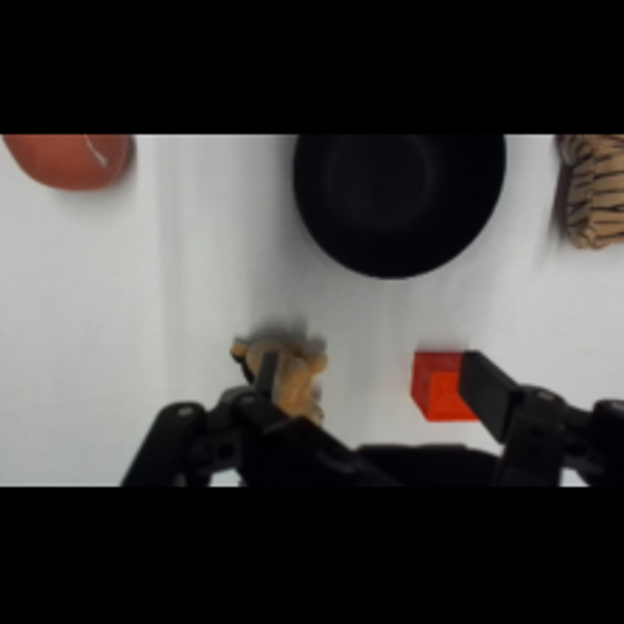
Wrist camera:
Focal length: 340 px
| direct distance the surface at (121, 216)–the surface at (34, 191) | 3.4 inches |
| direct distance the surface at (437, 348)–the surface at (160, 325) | 12.3 inches |
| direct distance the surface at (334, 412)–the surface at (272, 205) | 9.7 inches |
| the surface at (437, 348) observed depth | 15.1 inches |
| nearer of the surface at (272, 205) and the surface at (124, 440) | the surface at (272, 205) |
